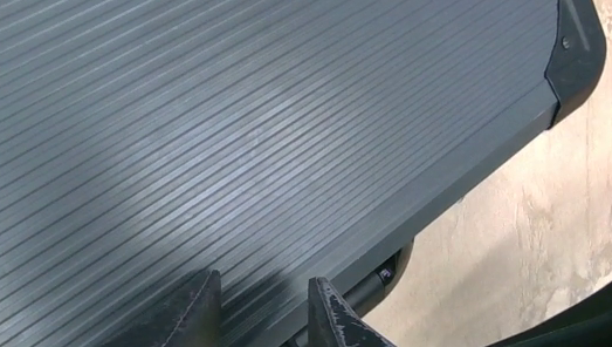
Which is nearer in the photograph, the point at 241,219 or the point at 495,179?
the point at 241,219

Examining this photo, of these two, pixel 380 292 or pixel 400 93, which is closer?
pixel 400 93

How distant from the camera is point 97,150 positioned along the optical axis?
5.49 inches

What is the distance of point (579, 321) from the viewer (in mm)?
225

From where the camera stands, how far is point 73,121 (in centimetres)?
13.7

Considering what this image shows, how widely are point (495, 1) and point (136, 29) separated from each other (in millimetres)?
136

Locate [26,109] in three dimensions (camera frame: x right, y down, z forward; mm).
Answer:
(-75, -17, 133)

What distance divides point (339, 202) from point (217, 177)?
0.04 m

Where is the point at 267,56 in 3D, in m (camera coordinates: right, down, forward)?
(-0.012, -0.037, 0.162)

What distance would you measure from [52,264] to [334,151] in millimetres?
92

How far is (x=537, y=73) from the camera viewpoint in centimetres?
20.8

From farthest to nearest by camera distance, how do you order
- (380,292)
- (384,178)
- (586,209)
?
(586,209)
(380,292)
(384,178)

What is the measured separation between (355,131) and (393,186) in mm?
24

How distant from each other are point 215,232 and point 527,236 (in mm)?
256

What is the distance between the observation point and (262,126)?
0.524 feet

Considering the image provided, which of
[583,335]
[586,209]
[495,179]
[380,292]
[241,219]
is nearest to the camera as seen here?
[241,219]

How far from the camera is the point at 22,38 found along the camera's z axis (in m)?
0.13

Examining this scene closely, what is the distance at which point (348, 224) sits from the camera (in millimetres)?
170

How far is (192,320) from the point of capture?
11.1 cm

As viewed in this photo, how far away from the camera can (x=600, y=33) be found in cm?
21.8

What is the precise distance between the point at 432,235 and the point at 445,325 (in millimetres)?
57

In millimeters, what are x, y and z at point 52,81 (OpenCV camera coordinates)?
(-69, -25, 136)
